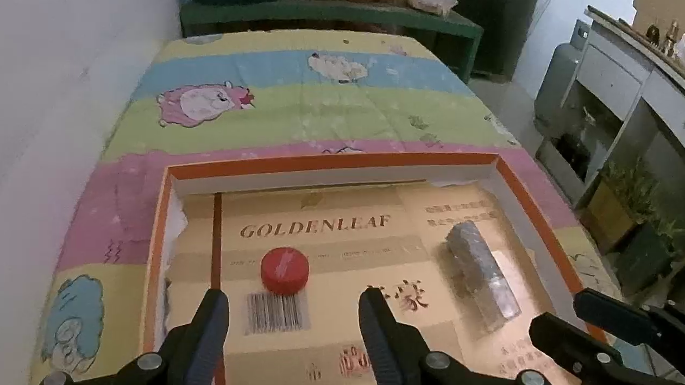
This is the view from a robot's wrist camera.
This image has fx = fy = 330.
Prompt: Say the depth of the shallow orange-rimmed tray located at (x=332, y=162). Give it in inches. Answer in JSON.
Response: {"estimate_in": 10}

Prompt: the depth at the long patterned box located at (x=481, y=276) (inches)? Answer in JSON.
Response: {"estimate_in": 8}

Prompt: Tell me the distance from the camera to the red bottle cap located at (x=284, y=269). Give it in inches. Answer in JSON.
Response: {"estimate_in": 8}

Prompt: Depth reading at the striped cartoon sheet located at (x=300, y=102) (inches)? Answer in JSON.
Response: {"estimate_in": 15}

